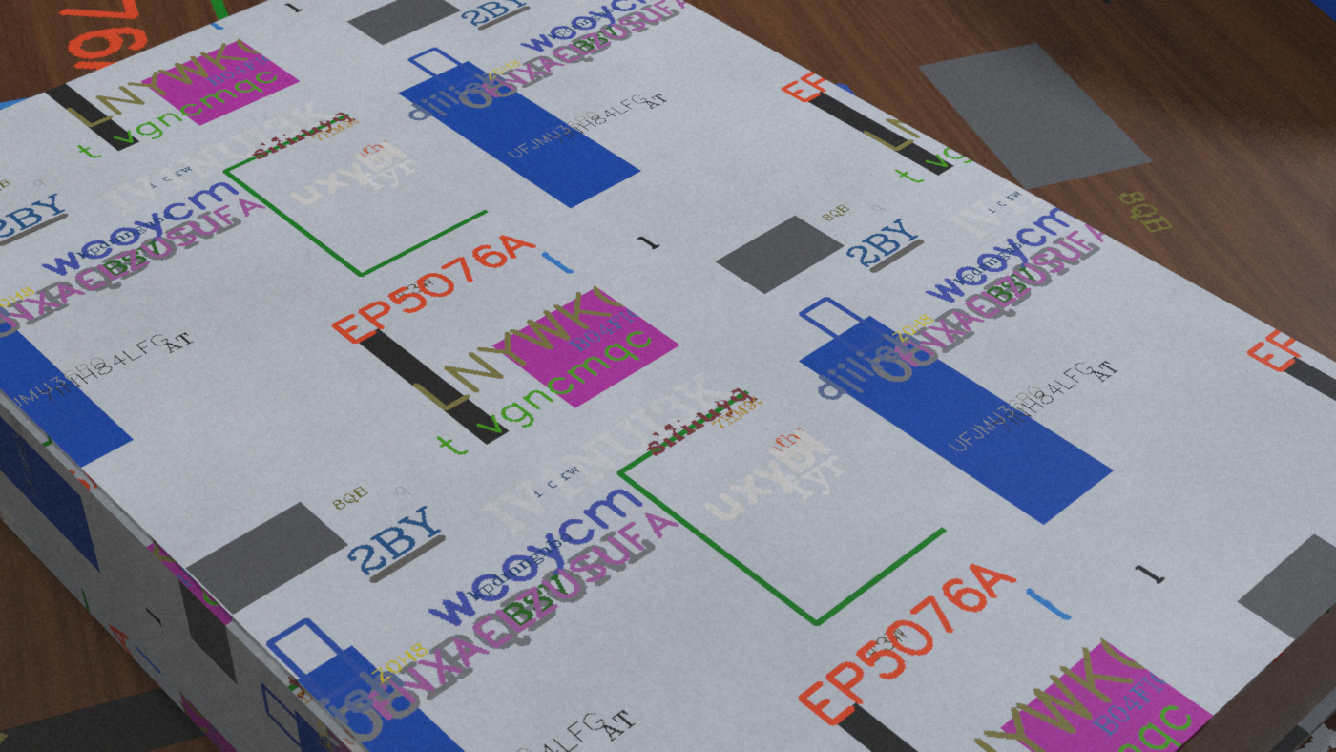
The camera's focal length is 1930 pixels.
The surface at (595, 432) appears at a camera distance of 9.9 inches.
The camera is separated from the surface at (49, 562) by 10.8 inches.
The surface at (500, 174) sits 11.6 inches from the camera.
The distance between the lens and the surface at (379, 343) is 10.4 inches.
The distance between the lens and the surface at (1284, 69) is 15.0 inches.
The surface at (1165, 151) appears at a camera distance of 14.1 inches.
